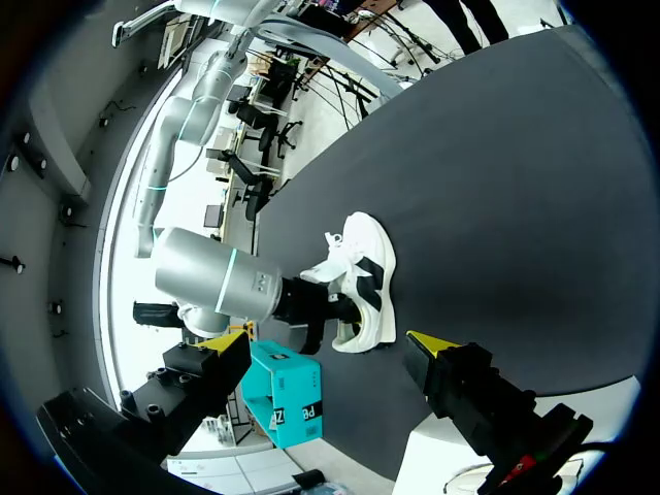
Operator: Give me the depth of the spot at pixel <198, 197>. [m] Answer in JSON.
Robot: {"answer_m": 2.925}
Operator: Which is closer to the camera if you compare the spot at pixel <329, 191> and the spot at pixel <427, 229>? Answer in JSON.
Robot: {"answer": "spot at pixel <427, 229>"}
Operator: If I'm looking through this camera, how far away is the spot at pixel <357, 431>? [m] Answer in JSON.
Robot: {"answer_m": 0.424}
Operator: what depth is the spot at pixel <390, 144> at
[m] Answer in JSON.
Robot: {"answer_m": 0.458}
